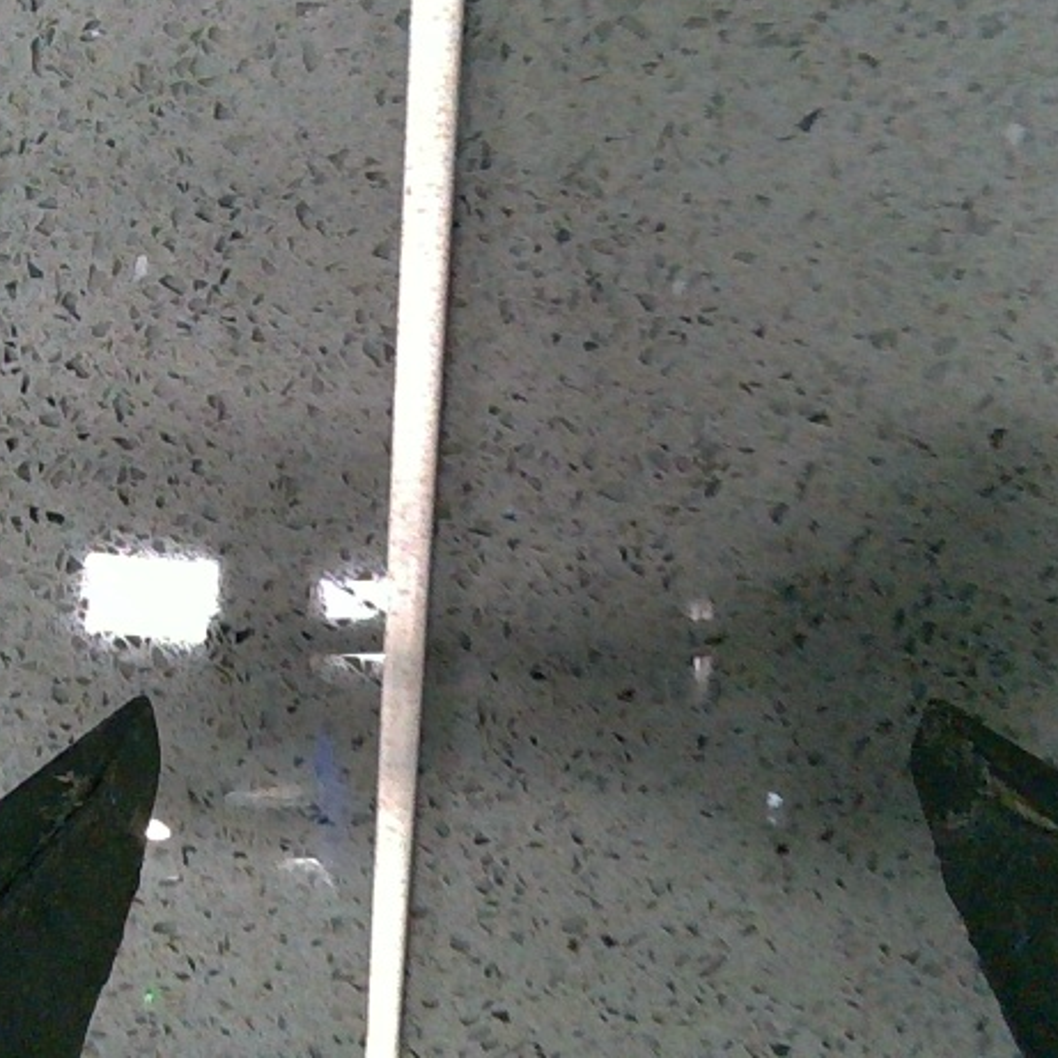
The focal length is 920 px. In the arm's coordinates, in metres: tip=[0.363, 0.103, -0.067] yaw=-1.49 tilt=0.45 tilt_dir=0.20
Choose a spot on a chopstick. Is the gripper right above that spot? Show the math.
Chopstick: at (416, 485)
Going straight down, the gripper lands at: (509, 650)
Error right in the picture ~ -0.014 m
Error up in the picture ~ 0.024 m
Picture right, in the arm's axes = (cos(yaw), sin(yaw)) = (cos(-1.49), sin(-1.49)) = (0.081, -0.997)
Picture up, in the arm's axes = (-sin(yaw), cos(yaw)) = (0.997, 0.081)
Move = error right * picture right + error up * picture up = -0.014 * (0.081, -0.997) + 0.024 * (0.997, 0.081) = (0.023, 0.016) m
New position = tip + move = (0.363, 0.103) + (0.023, 0.016) = (0.386, 0.119) m
Length of the move = sqrt(0.023**2 + 0.016**2) = 0.028 m
Lined up (within 0.02 m)? 0.028 >= 0.02, so no
